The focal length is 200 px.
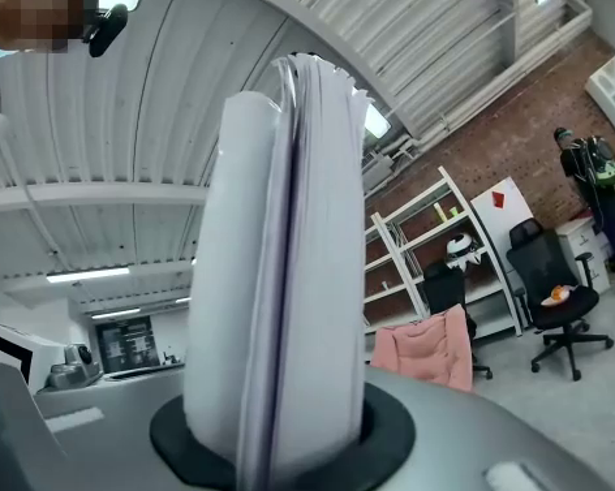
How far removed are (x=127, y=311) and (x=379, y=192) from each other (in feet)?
20.649

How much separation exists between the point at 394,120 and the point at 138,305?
6.527 meters

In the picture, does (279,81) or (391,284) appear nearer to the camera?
(279,81)

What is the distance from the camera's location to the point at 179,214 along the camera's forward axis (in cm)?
236.1

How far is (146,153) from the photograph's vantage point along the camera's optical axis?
1.392 metres

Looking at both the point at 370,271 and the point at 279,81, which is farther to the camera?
the point at 370,271

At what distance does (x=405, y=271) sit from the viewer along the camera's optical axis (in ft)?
7.687

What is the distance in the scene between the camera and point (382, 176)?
2983 millimetres

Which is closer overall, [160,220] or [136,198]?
[136,198]

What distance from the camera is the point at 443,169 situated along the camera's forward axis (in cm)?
198.5

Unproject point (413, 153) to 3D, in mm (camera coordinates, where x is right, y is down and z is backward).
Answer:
(1563, -1348, -2606)

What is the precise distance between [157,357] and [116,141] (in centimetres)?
563.0

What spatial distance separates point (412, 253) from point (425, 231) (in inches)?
15.12

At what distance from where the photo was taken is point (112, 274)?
1923 mm

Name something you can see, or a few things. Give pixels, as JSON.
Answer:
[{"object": "book", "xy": [279, 267]}]

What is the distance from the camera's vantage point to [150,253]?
9.168 ft

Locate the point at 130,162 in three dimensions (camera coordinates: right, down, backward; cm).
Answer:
(-163.2, -82.8, -134.9)

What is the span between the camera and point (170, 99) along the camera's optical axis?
1.125 meters
